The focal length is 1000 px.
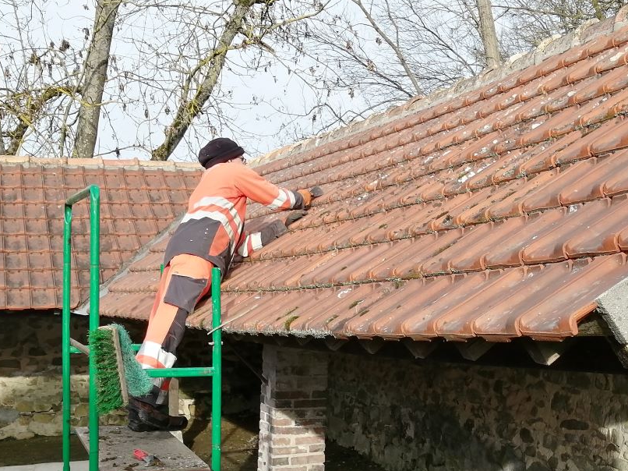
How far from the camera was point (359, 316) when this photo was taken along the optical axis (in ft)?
14.2

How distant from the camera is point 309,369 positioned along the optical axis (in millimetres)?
7250

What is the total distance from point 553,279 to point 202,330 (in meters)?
3.78

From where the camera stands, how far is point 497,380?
26.4 ft

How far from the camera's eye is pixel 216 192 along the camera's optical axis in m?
7.04

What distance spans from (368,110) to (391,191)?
44.9ft

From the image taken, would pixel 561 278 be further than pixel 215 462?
No

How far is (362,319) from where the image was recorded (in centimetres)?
423

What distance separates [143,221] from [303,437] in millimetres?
6689

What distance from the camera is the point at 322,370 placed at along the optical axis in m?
7.25

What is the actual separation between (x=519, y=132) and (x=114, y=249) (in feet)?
26.7

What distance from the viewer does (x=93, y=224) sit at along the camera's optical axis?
18.5 ft

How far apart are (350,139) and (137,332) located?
3.00 metres

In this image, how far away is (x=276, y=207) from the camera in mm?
7193

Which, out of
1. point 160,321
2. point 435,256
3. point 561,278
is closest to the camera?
point 561,278

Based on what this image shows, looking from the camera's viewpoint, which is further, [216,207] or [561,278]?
[216,207]

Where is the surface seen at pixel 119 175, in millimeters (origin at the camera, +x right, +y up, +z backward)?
(-2728, 840, -14507)

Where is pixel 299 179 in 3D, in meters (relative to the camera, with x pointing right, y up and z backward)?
(-0.12, 0.50, -9.16)

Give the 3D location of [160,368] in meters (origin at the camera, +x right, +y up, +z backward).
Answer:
(-0.93, -0.81, -6.16)

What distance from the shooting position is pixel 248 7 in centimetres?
1901

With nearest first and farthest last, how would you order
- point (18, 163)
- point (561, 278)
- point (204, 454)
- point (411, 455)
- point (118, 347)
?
point (561, 278) → point (118, 347) → point (411, 455) → point (204, 454) → point (18, 163)

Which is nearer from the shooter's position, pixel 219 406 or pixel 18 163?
pixel 219 406

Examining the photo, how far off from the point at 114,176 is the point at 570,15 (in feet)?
25.5
